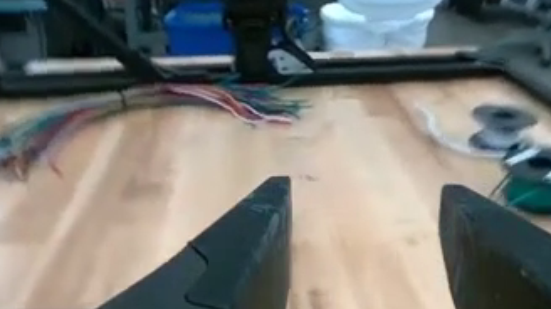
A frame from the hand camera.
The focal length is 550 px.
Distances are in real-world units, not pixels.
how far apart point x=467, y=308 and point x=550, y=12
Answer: Looks like 390.8 centimeters.
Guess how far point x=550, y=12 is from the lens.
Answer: It's about 342.1 centimeters away.
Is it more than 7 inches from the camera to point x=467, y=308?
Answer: Nope
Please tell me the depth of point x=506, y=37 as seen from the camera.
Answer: Depth: 376.8 centimeters.
